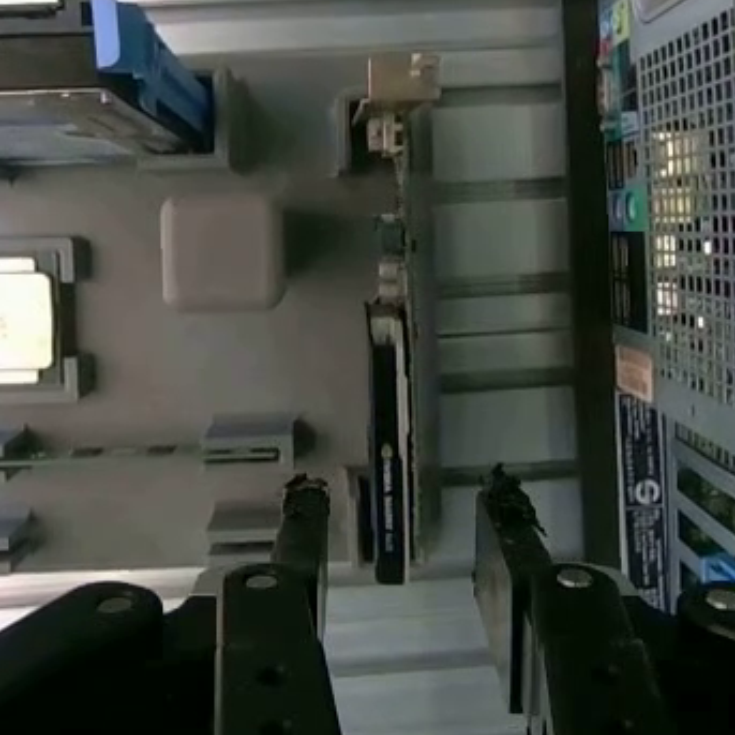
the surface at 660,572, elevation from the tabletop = 0.6 inches
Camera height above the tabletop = 13.8 inches
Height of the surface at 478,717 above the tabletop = 0.0 inches
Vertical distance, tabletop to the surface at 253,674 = 10.5 inches
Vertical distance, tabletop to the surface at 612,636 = 10.3 inches
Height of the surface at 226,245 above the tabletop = 5.7 inches
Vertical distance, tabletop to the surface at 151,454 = 0.9 inches
